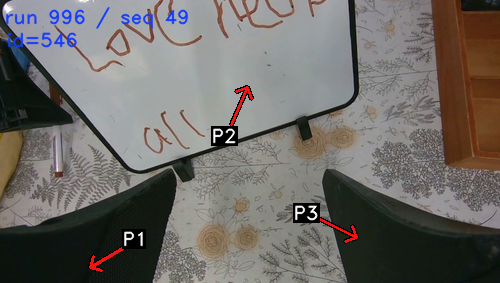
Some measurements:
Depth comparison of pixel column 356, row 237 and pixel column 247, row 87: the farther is pixel column 247, row 87.
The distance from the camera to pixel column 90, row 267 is 7 cm.
